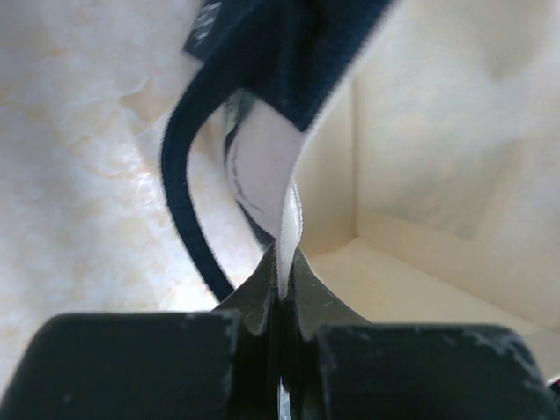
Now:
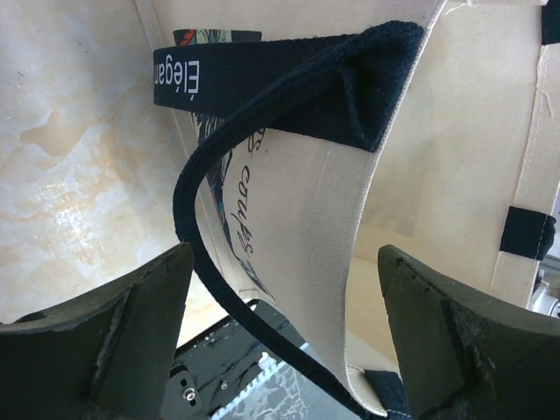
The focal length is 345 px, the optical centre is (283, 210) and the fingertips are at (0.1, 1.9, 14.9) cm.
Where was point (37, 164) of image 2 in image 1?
[128, 127]
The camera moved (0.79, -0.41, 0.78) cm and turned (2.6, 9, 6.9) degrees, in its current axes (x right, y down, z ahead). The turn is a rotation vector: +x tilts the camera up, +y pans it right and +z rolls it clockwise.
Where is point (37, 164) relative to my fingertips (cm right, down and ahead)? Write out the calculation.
In image 1: (128, 127)
Lens distortion: small, but the shift is too small to rely on once the turn is undone
Estimated depth ~ 24.9 cm
Right of the camera ~ -18.0 cm
Down from the camera ~ -3.4 cm
Offset = (right, down, depth) - fingertips = (-18.0, -3.4, 24.9) - (0.1, 1.9, 14.9) = (-18.1, -5.3, 10.0) cm
Between the fingers? no
